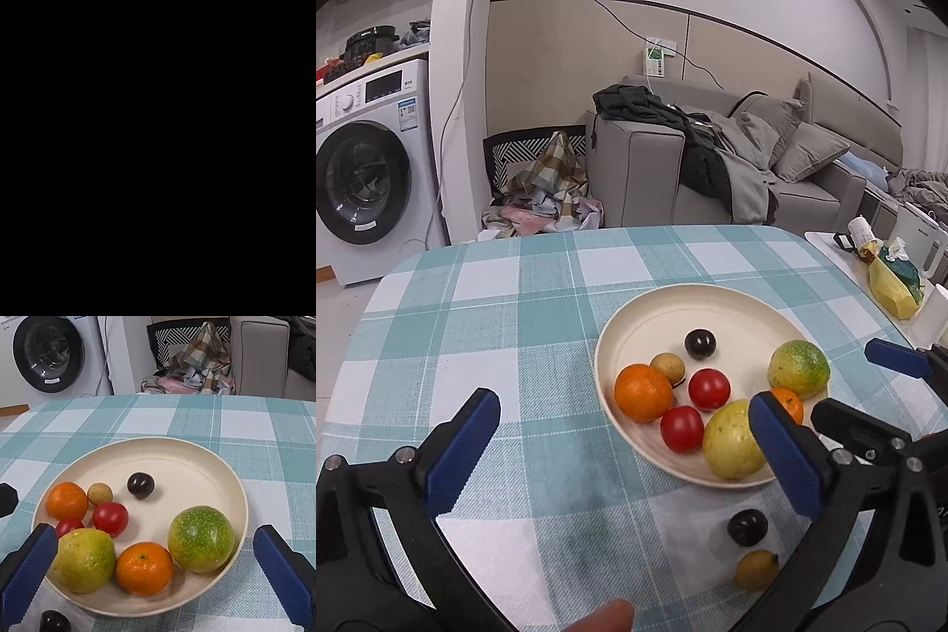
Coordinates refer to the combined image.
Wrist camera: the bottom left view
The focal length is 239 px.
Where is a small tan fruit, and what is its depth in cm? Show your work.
Pixel: (100, 493)
Opposite edges: (87, 497), (111, 489)
Size in pixels = sqrt((111 - 87)^2 + (497 - 489)^2) = 25 px
Physical size: about 2.4 cm
Depth = focal length * physical size / size in pixels = 239 * 2.4 / 25 = 22.9 cm
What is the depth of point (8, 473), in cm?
30.8
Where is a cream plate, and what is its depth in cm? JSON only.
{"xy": [183, 457], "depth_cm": 26.1}
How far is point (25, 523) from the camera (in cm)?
23.3
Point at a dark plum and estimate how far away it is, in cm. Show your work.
Pixel: (140, 484)
Opposite edges: (131, 475), (150, 494)
Size in pixels = sqrt((150 - 131)^2 + (494 - 475)^2) = 27 px
Physical size: about 2.6 cm
Depth = focal length * physical size / size in pixels = 239 * 2.6 / 27 = 23.0 cm
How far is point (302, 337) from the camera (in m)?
0.663
